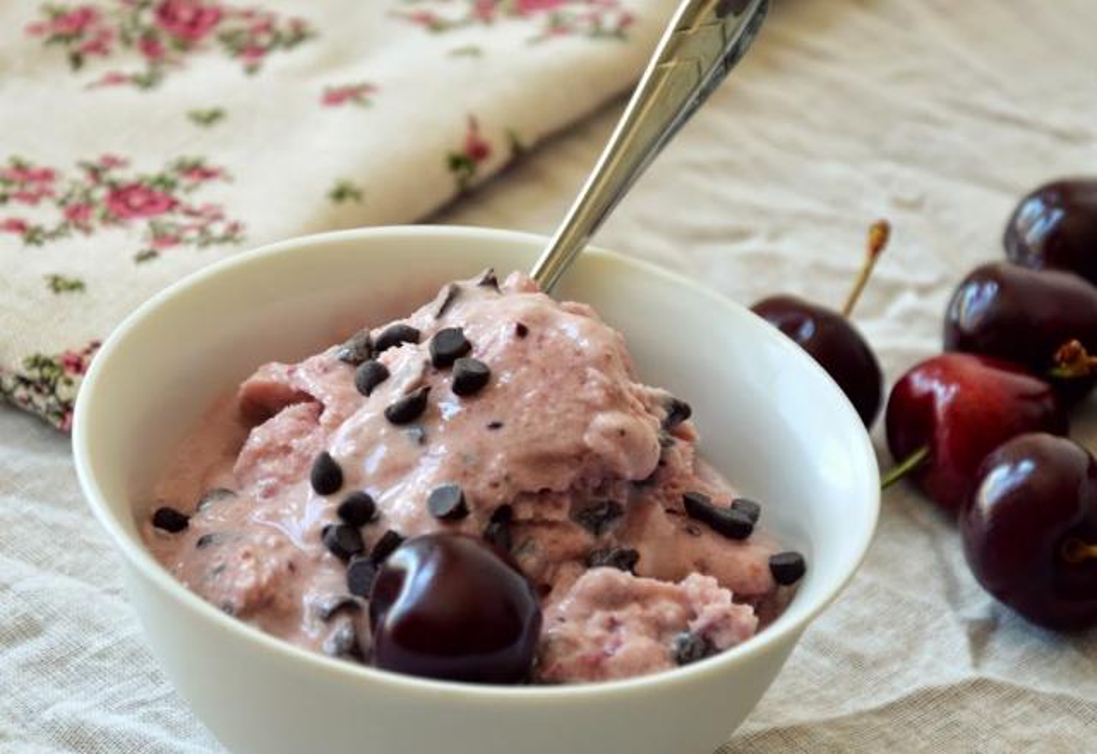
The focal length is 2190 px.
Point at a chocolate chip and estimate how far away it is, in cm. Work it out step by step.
Pixel: (719, 516)
Endpoints: (683, 499), (751, 533)
Apparent size = √((751 - 683)² + (533 - 499)²) = 76 px
Actual size ≈ 1.2 cm
Distance from the camera = focal length · actual size / apparent size = 2190 · 1.2 / 76 = 34.6 cm
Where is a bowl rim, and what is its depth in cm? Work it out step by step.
Pixel: (429, 684)
Endpoints: (79, 424), (854, 568)
Apparent size = √((854 - 79)² + (568 - 424)²) = 788 px
Actual size ≈ 10.9 cm
Distance from the camera = focal length · actual size / apparent size = 2190 · 10.9 / 788 = 30.3 cm
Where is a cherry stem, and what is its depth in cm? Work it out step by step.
Pixel: (868, 263)
Endpoints: (845, 316), (885, 220)
Apparent size = √((885 - 845)² + (316 - 220)²) = 104 px
Actual size ≈ 2.1 cm
Distance from the camera = focal length · actual size / apparent size = 2190 · 2.1 / 104 = 44.2 cm
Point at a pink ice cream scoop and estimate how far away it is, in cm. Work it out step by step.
Pixel: (479, 472)
Endpoints: (175, 461), (803, 564)
Apparent size = √((803 - 175)² + (564 - 461)²) = 636 px
Actual size ≈ 9.6 cm
Distance from the camera = focal length · actual size / apparent size = 2190 · 9.6 / 636 = 33.1 cm
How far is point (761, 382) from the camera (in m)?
0.364
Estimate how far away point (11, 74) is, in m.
0.500
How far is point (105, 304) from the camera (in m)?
0.425
